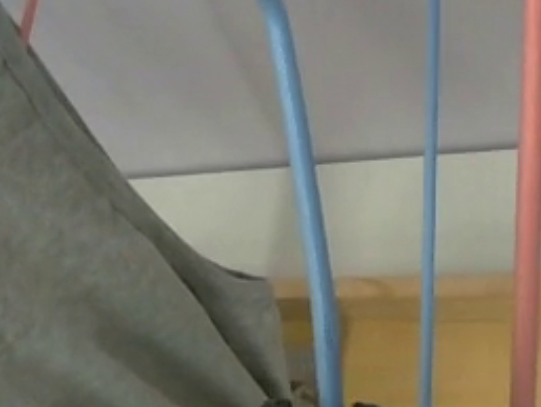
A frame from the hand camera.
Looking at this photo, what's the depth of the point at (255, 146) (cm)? 74.0 cm.
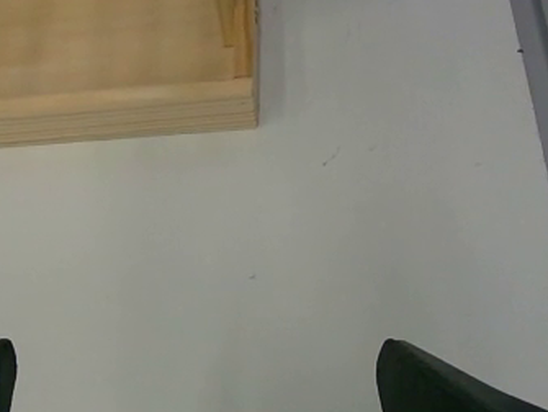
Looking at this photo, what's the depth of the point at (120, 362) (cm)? 48.8 cm.
